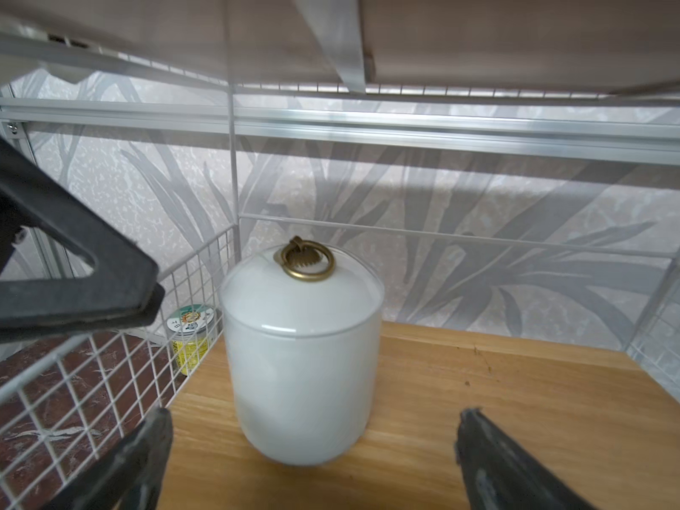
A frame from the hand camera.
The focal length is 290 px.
what depth is pixel (512, 231) at
No need to be exact. Write numbers in words. Answer: three hundred fifty-six millimetres
what is distance of pixel (473, 293) to the camera
No need to be exact. Write numbers in words. Answer: three hundred ninety-three millimetres
camera-to-pixel (285, 135) minus camera-to-pixel (644, 423)? No need to be exact. Write numbers in words. Answer: one hundred sixty-four millimetres
quick q: pixel (383, 393) under 90 millimetres from the cam? Return a boolean. Answer: false
how far pixel (512, 231) from pixel (383, 393)
No need to be exact. Write numbers in words. Answer: two hundred seventy-two millimetres
How much distance lies between pixel (285, 135) and pixel (644, 423), point to point? No need to be exact. Write numbers in words. Answer: three hundred fifty-eight millimetres
